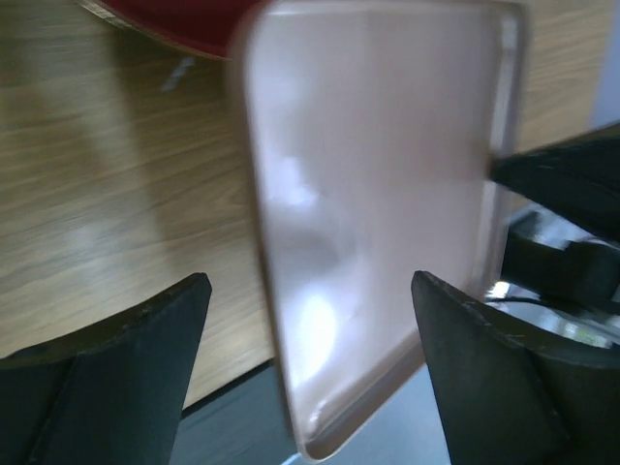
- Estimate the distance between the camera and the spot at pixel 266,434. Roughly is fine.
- It's 321 millimetres away.
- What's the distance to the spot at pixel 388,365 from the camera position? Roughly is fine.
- Roughly 219 millimetres from the viewpoint.
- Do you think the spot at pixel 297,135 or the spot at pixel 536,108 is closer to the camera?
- The spot at pixel 297,135.
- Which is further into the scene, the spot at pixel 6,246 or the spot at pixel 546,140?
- I'd go with the spot at pixel 546,140.
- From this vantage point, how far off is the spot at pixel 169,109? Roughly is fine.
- Roughly 198 millimetres from the viewpoint.
